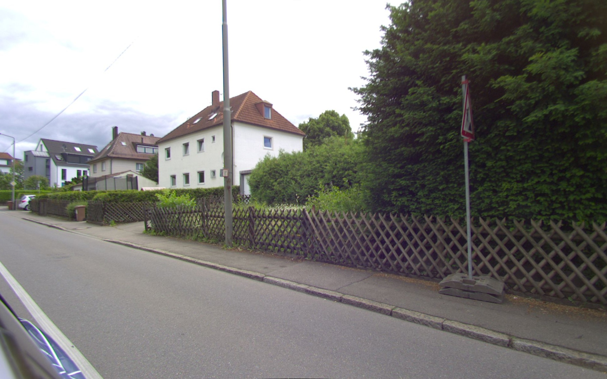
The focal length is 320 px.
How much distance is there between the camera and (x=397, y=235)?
5440 millimetres

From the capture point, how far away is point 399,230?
229 inches

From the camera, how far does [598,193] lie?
154 inches

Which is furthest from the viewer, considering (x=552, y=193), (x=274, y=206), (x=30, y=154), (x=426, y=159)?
(x=30, y=154)

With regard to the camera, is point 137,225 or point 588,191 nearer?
point 588,191

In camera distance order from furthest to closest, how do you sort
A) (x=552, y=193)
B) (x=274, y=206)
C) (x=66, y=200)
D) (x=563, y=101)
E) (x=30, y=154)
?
(x=30, y=154), (x=66, y=200), (x=274, y=206), (x=552, y=193), (x=563, y=101)

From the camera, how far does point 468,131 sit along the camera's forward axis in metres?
4.43

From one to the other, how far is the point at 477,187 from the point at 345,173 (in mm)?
6186

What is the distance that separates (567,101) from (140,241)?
10898 millimetres

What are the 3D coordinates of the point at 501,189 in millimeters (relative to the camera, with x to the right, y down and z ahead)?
(3061, 21, 4768)

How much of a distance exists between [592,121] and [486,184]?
4.65 feet

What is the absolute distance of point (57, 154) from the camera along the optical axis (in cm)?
6947

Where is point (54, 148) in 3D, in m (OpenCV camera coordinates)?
(-54.58, -8.75, 70.43)

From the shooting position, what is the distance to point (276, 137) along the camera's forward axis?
94.4 feet

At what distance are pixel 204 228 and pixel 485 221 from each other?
24.8ft

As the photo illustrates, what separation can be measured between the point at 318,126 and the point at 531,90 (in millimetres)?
47626

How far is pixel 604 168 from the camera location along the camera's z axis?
158 inches

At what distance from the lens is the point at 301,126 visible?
52.1 m

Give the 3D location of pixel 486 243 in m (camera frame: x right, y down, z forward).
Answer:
(2.71, 0.77, 4.56)

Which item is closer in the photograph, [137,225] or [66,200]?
[137,225]

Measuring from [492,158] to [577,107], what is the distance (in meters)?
1.12

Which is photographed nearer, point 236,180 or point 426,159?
point 426,159

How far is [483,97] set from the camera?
449 centimetres
